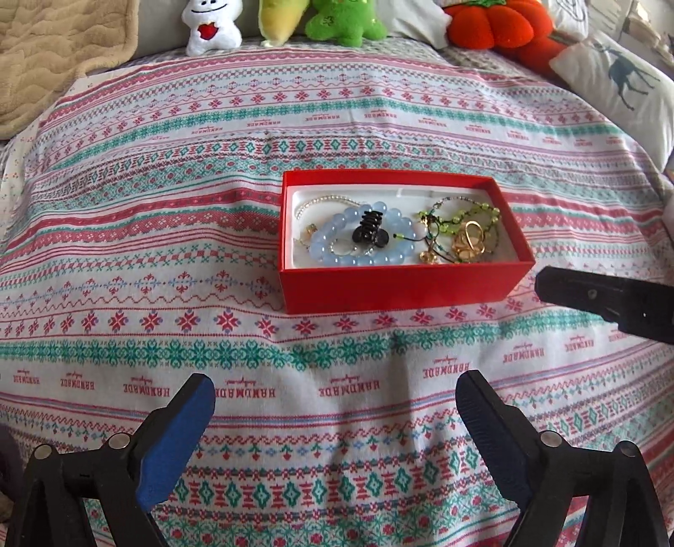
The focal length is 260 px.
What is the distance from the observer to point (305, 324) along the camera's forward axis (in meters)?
0.224

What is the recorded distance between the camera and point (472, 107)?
375 mm

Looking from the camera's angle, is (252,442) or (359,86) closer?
(252,442)

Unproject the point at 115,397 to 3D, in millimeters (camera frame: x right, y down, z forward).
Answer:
(-160, 83, 171)

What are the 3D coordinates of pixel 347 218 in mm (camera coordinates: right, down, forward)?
(8, -48, 227)

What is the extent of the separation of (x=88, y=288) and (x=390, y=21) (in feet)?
2.535

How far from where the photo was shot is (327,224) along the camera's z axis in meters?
0.219

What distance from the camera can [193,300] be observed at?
206 mm

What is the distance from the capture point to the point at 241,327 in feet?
0.671

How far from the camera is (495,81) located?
0.405 metres

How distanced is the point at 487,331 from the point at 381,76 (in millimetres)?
372

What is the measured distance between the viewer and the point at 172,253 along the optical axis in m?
0.229

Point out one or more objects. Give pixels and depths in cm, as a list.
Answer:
- bed cover (168,210): 25.5 cm
- red box (402,284): 20.3 cm

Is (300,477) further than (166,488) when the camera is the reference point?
Yes

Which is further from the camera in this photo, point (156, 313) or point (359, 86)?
point (359, 86)

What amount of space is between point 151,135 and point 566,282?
0.465m

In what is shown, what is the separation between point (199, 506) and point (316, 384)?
0.119 meters

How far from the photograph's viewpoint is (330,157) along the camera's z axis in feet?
0.991
